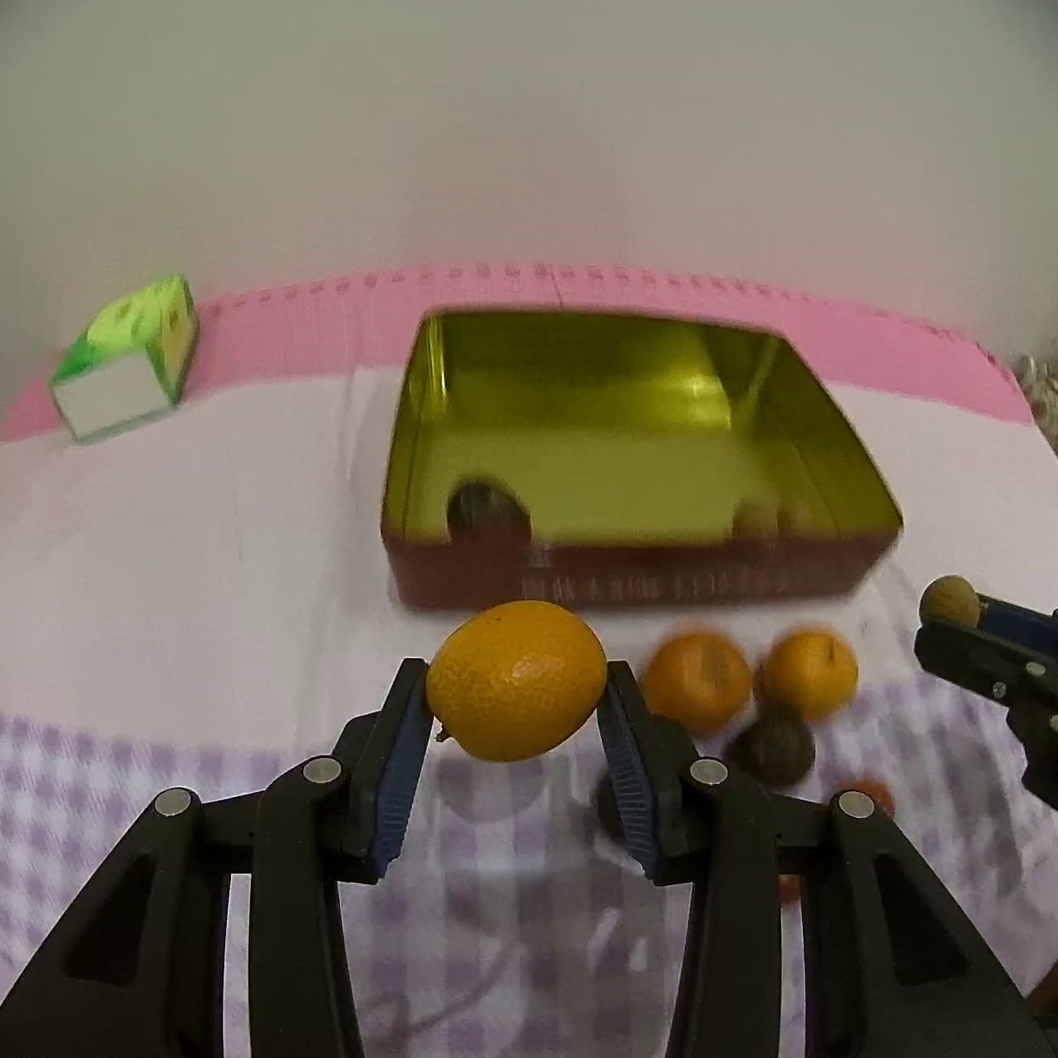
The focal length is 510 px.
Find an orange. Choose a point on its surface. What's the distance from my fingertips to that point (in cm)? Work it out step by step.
Where the fingertips would meet: at (512, 672), depth ≈ 13.1 cm
Orange: at (517, 681), depth ≈ 10.0 cm
Forward = object depth - fingertip depth = 10.0 - 13.1 = -3.1 cm
Right of the fingertips ≈ 0.1 cm
Down from the fingertips ≈ -0.6 cm
Straight-line distance = √(forward² + right² + down²) = √((-3.1)² + 0.1² + (-0.6)²) = 3.2 cm
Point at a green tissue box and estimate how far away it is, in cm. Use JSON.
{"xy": [125, 369], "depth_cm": 26.6}
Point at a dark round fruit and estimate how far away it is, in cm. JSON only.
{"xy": [775, 748], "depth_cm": 15.8}
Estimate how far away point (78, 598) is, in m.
0.207
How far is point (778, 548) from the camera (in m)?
0.186
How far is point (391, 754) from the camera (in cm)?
8.4
